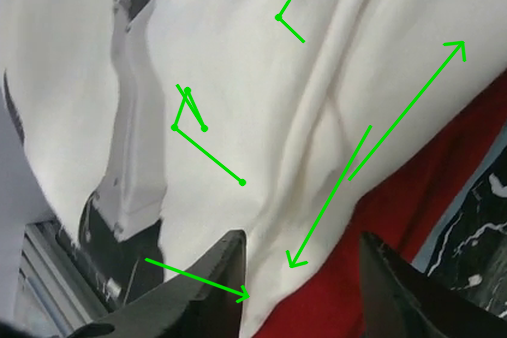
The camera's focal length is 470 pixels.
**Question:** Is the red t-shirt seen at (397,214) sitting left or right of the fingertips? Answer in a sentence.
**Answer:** Pretty sure it's right.

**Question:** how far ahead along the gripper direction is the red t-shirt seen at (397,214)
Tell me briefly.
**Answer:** 1.8 centimetres in the pointing direction.

